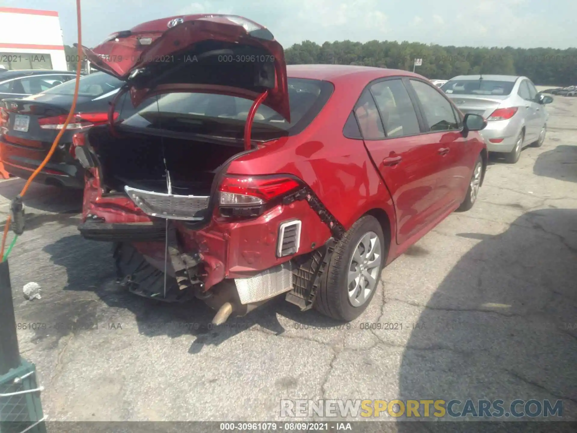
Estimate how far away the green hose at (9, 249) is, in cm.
180.8
